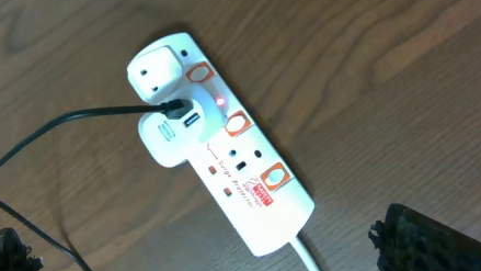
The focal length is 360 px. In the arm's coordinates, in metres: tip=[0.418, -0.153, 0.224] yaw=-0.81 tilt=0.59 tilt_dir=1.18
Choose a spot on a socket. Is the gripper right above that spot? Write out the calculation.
Socket: at (232, 159)
Going straight down, the gripper lands at: (256, 185)
Error right in the picture: about -0.020 m
Error up in the picture: about 0.020 m
Picture right, in the arm's axes = (cos(yaw), sin(yaw)) = (cos(-0.81), sin(-0.81)) = (0.689, -0.724)
Picture up, in the arm's axes = (-sin(yaw), cos(yaw)) = (0.724, 0.689)
Move = error right * picture right + error up * picture up = -0.020 * (0.689, -0.724) + 0.020 * (0.724, 0.689) = (0.001, 0.028) m
Target = tip + move = (0.418, -0.153) + (0.001, 0.028) = (0.419, -0.125) m
Length of the move = sqrt(0.001^2 + 0.028^2) = 0.028 m
Lined up (within 0.02 m)? 0.028 >= 0.02, so no
